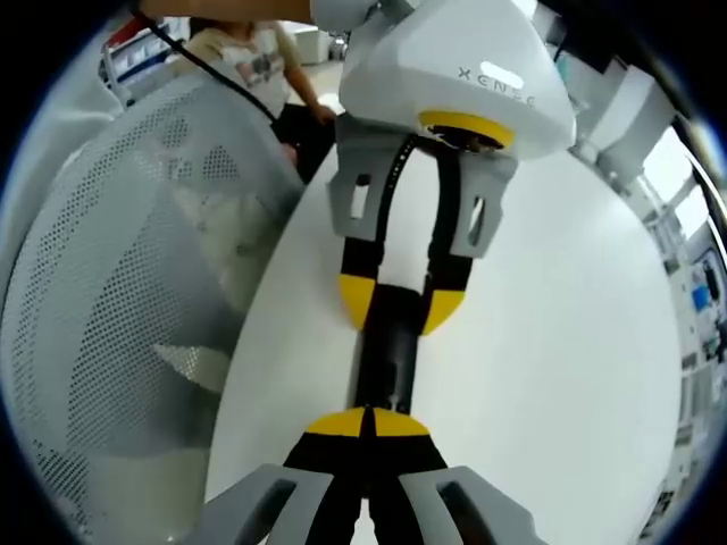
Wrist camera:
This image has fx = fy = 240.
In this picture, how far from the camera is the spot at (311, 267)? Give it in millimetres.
approx. 189 mm
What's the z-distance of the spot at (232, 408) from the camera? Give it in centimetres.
approx. 14.0 cm
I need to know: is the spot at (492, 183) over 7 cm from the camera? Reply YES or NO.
YES
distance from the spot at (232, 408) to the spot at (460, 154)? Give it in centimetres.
approx. 21.2 cm
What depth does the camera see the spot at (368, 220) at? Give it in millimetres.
approx. 121 mm
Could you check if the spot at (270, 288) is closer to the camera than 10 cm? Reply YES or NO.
NO
